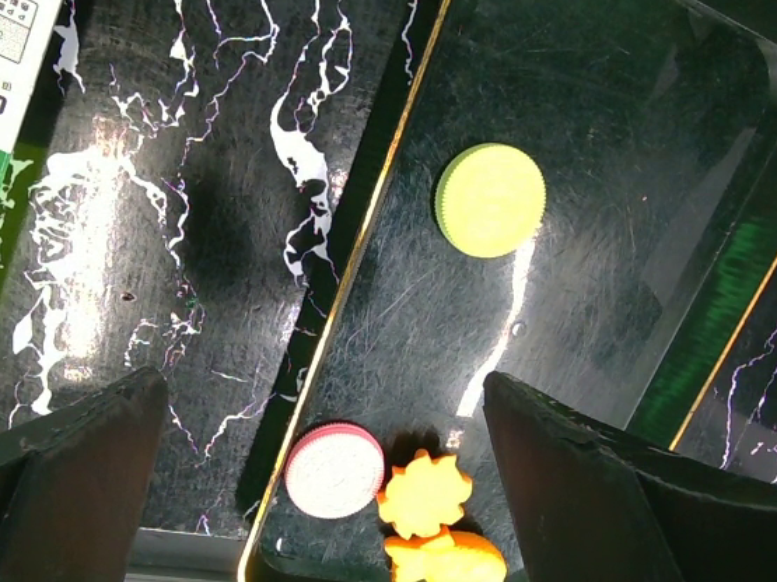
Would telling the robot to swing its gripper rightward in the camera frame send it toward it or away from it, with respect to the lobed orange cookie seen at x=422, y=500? toward it
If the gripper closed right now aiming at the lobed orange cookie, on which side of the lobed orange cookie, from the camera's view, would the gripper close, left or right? left
